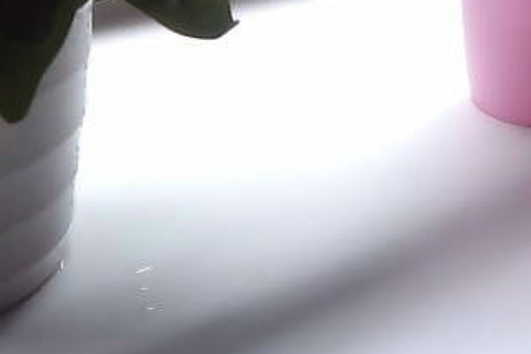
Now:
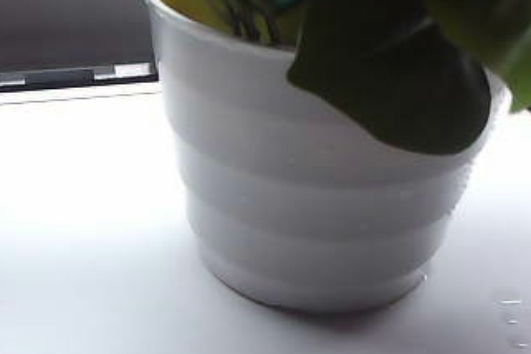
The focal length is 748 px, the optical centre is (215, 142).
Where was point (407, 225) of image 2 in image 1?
[11, 221]
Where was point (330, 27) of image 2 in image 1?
out of view
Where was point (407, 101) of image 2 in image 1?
out of view
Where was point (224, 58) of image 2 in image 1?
out of view
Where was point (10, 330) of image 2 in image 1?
out of view
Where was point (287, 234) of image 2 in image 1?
out of view
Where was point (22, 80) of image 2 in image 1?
out of view
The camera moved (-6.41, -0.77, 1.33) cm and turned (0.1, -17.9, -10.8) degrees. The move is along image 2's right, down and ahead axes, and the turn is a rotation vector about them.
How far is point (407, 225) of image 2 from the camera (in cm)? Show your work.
Match in image 1: (11, 221)
Lens distortion: small
Corrected for the turn = (11, 221) rotated by (-0.1, 17.9, 10.8) degrees = (237, 203)
Disparity in x = 237 - 407 = -170 px
Pixels from centre = 237 - 215 = 22 px
Depth = (focal length × move right - pixels from centre × move ahead) / disparity = (748 × (-6.41) - 22 × 1.33) / (-170) = (-4794.68 - 29.26) / (-170) = -4823.94 / (-170) = 28.4 cm
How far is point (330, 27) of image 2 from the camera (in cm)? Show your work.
Match in image 1: out of view, so can't triangulate
Depth ≈ 17.4 cm
